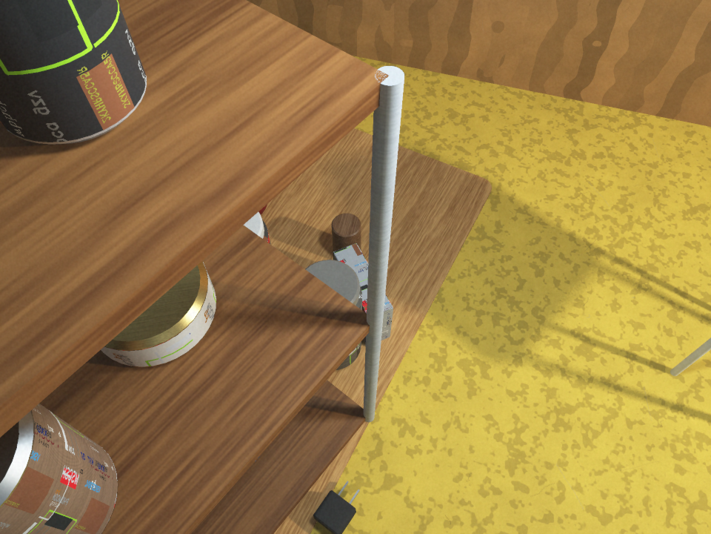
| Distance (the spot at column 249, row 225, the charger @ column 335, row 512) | 28.3 cm. |
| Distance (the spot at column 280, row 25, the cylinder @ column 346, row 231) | 39.8 cm. |
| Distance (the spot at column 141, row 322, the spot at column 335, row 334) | 12.5 cm. |
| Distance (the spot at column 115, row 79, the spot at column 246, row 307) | 22.7 cm. |
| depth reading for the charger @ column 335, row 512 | 50.7 cm. |
